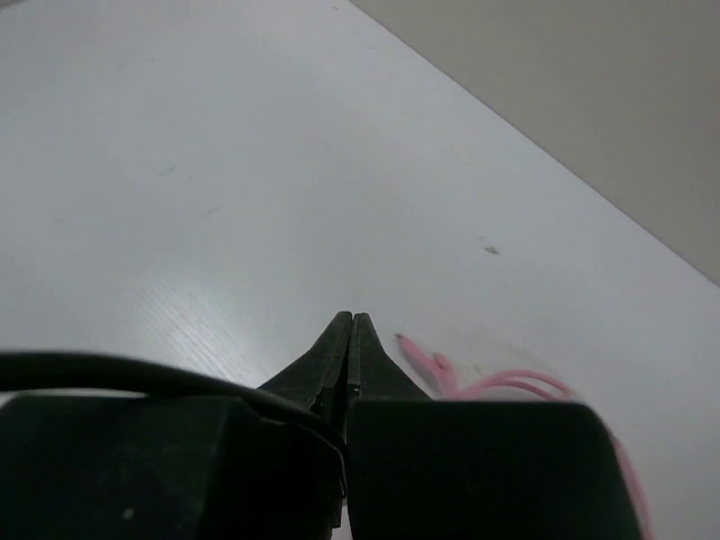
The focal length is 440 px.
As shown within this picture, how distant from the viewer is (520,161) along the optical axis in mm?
475

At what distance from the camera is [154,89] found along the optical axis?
18.28 inches

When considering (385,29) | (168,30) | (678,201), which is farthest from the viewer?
(385,29)

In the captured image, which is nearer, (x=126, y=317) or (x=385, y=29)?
(x=126, y=317)

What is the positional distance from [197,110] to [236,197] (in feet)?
0.387

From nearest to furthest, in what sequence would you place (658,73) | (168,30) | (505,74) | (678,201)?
1. (658,73)
2. (678,201)
3. (505,74)
4. (168,30)

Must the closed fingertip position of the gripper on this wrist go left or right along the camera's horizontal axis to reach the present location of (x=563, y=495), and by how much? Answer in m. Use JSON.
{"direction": "right", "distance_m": 0.019}

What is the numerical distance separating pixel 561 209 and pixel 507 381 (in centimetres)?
20.4

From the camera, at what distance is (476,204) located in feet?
1.456

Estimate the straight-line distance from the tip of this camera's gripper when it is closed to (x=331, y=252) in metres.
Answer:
0.257

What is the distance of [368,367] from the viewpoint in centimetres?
9.5

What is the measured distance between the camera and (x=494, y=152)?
0.476m

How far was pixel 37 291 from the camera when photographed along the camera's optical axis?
358 millimetres

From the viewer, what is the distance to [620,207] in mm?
459

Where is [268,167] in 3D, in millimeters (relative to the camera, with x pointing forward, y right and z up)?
(436, -100, 99)

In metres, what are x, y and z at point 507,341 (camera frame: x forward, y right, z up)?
(0.384, 0.120, -0.065)

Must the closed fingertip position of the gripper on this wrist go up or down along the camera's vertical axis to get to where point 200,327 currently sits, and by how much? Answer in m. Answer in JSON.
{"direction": "down", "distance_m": 0.031}

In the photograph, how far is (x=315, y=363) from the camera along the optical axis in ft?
0.321

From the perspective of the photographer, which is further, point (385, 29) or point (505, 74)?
point (385, 29)

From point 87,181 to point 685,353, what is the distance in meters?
0.573

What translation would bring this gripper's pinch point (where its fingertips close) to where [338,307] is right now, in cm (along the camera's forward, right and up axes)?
(23.2, -2.1, -1.6)

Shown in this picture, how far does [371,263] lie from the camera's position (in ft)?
1.321

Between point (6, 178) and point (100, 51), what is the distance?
0.586 feet

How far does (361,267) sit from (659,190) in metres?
0.293

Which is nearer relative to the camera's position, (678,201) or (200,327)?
(200,327)

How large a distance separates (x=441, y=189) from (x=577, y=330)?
0.185m

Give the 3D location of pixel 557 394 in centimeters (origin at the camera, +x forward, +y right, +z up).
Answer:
(34.4, 14.7, -10.0)
